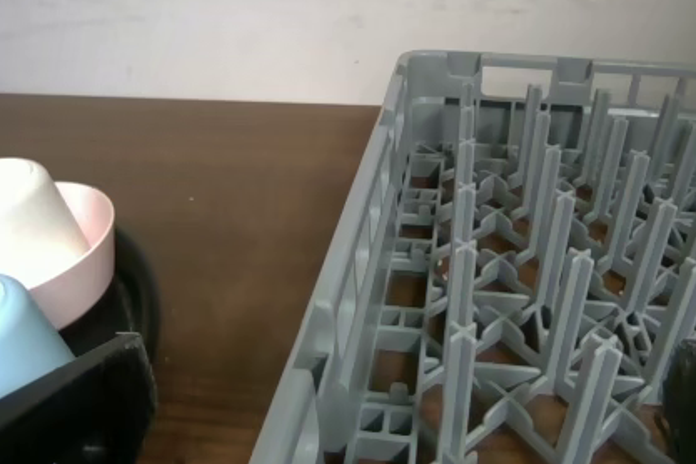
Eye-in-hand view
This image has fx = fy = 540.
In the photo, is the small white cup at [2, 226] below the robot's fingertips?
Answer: No.
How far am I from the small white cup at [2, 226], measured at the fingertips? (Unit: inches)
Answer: Looks like 11.3 in.
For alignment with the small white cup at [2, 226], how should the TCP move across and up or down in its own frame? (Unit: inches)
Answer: It's 8.5 in left and 3.0 in down in the gripper's frame.
